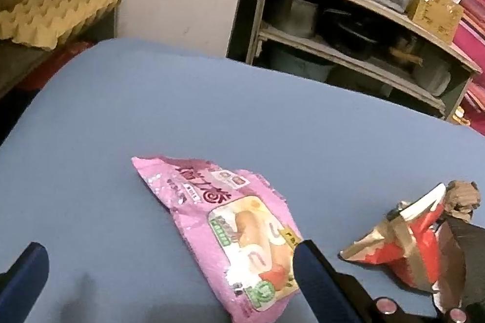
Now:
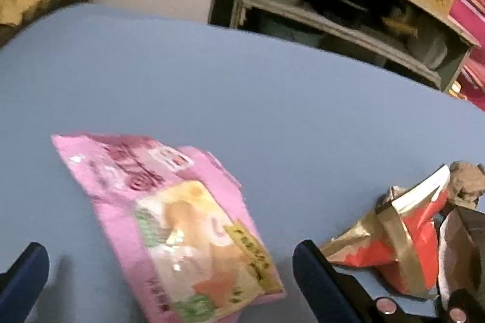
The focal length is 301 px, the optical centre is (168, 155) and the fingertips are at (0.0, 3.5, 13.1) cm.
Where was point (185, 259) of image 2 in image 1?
[252, 254]
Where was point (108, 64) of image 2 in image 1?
[160, 96]
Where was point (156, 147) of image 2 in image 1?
[216, 170]
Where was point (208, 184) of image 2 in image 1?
[263, 198]
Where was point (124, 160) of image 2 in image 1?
[194, 179]
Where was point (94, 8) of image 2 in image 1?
[135, 41]
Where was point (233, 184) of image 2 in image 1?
[280, 199]
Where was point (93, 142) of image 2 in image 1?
[166, 164]
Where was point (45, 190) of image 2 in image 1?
[122, 203]
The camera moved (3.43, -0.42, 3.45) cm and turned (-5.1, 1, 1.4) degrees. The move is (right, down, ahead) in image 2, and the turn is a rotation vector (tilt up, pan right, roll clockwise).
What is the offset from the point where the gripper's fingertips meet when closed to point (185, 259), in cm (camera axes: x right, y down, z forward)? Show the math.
Same point in image 1: (252, 254)
Lens distortion: too large to triangulate
Estimated depth ≈ 11.2 cm
Right of the camera = (x − centre x) × depth ÷ focal length = (185 − 168) × 11.2 ÷ 301 = 0.6 cm
Down from the camera = (y − centre y) × depth ÷ focal length = (259 − 155) × 11.2 ÷ 301 = 3.9 cm
From the fingertips = (right, down, depth) − fingertips = (0.6, 3.9, 11.2) − (0.0, 3.5, 13.1) = (0.6, 0.4, -1.9) cm
Between the fingers? yes
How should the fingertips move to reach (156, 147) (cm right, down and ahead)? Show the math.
Same point in image 1: (216, 170)
Lens distortion: small
Corrected for the turn = (216, 170) rotated by (5.1, -1, -1.4) degrees = (211, 142)
Shift in x = 211 − 156 = 55 px
Pixels from centre = 211 − 168 = 43 px
Depth = (focal length × move right − pixels from centre × move ahead) ÷ shift = (301 × 3.43 − 43 × 3.45) ÷ 55 = (1032.43 − 148.35) ÷ 55 = 884.08 ÷ 55 = 16.1 cm
Right of the camera = (x − centre x) × depth ÷ focal length = (156 − 168) × 16.1 ÷ 301 = -0.6 cm
Down from the camera = (y − centre y) × depth ÷ focal length = (147 − 155) × 16.1 ÷ 301 = -0.4 cm
From the fingertips = (right, down, depth) − fingertips = (-0.6, -0.4, 16.1) − (0.0, 3.5, 13.1) = (-0.6, -3.9, 3.0) cm
Between the fingers? no
